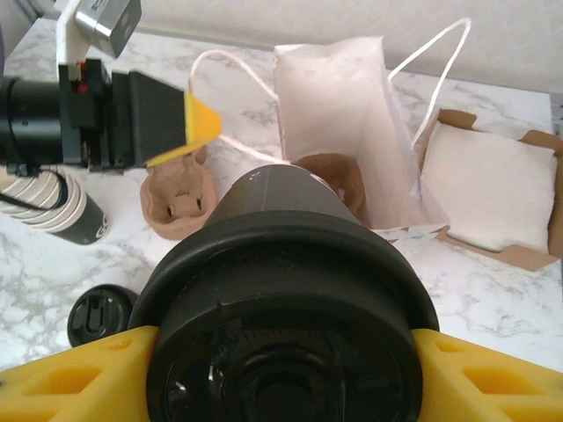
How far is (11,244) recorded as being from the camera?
56.8cm

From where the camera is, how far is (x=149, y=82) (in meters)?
0.22

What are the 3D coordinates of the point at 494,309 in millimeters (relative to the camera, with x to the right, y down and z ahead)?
(307, 138, 493)

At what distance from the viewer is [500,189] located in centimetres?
53.3

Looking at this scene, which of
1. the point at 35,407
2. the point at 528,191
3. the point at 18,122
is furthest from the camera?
the point at 528,191

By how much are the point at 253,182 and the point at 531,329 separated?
527 mm

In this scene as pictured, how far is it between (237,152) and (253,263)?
0.56 meters

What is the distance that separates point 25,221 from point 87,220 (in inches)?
3.19

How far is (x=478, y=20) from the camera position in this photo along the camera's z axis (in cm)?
57.7

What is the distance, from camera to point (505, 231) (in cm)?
50.7

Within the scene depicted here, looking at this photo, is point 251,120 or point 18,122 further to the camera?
point 251,120

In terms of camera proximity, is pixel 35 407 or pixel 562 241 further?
pixel 562 241

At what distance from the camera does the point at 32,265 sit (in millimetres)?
551

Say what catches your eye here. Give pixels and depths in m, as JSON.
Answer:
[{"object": "takeout coffee", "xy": [290, 300], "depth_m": 0.072}, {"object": "paper bag", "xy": [333, 97], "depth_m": 0.415}, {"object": "brown carrier", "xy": [339, 176], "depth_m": 0.539}]

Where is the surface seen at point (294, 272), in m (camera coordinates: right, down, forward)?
(0.003, 0.013, 0.077)

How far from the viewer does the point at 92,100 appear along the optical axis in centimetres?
20.5

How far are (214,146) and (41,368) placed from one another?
58.4cm

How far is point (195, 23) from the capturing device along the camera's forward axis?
2.419 ft
